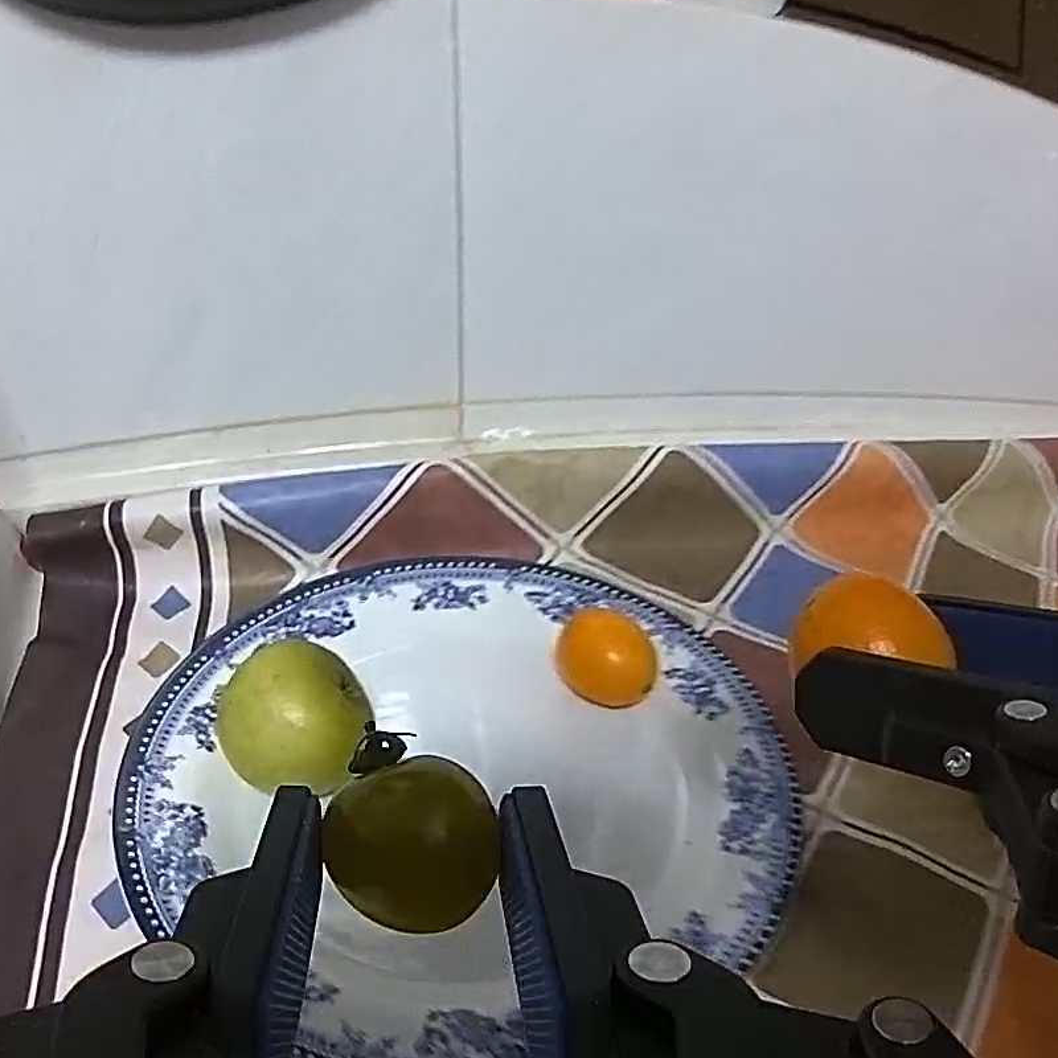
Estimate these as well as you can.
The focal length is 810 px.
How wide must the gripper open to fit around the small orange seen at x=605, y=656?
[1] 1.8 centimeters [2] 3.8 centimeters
2
